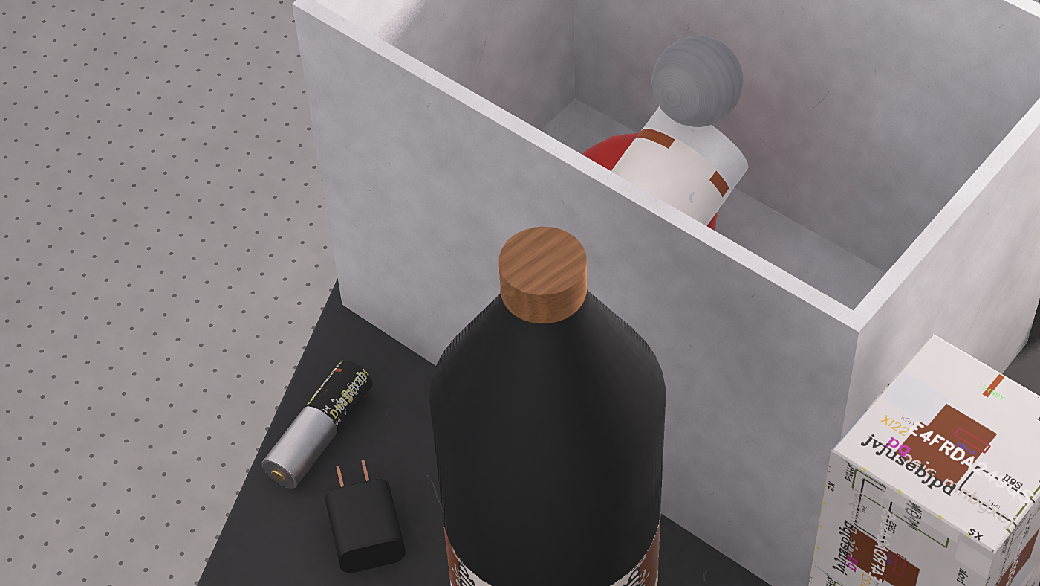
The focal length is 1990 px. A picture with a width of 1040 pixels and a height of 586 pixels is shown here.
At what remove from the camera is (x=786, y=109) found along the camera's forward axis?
1.026 m

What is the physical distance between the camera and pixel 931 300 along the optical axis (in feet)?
2.729

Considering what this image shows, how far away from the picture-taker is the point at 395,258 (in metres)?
0.985

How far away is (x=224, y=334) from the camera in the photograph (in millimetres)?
2097

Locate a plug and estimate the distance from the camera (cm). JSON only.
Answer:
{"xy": [364, 524], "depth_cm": 95.1}

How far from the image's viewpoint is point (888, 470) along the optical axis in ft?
2.408

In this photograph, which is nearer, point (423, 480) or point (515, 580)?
point (515, 580)

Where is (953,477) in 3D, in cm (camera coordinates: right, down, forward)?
(16.0, 6.8, 73.1)

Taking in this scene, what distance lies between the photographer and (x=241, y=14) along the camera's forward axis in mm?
2394

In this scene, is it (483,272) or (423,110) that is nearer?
(423,110)

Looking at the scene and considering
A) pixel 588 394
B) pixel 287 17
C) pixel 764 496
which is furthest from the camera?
pixel 287 17

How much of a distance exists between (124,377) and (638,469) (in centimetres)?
141.6

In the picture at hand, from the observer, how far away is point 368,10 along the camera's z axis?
92.7cm

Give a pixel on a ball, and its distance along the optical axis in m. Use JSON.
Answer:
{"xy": [697, 81], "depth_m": 0.912}

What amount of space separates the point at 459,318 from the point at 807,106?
0.686 ft

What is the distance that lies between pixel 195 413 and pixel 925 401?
1.375m

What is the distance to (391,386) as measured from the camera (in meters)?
1.028

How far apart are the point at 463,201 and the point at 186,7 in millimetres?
1578

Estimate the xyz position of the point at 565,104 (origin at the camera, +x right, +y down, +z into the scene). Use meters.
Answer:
(0.026, -0.108, 1.140)
